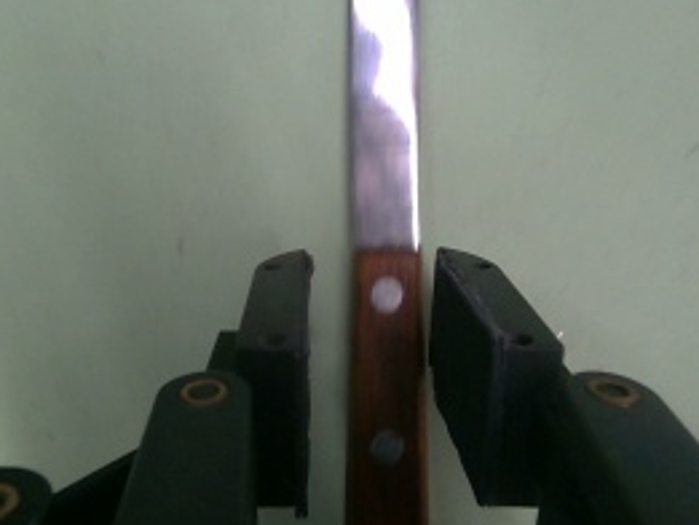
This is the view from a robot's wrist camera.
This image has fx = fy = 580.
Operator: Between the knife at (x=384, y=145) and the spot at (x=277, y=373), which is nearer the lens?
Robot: the spot at (x=277, y=373)
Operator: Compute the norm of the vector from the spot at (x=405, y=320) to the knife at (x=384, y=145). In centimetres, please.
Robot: 4.4 cm
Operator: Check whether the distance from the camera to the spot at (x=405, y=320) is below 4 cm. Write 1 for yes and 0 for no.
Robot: 0
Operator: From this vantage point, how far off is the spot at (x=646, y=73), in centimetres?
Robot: 12.5 cm
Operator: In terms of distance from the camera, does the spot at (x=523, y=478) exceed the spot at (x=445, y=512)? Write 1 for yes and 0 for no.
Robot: 0
